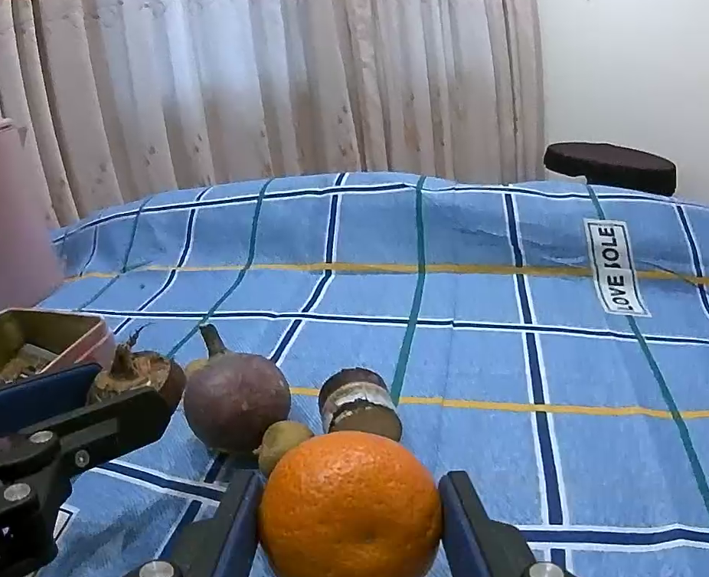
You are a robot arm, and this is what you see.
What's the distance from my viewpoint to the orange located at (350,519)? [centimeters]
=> It's about 9.4cm away.
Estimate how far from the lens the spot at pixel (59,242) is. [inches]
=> About 21.2in.
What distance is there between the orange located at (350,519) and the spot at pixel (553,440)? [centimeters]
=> Around 13.9cm.
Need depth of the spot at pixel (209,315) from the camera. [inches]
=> The spot at pixel (209,315) sits about 13.8in away.
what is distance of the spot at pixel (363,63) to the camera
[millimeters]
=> That's 1436mm.
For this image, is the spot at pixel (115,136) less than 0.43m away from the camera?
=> Nope
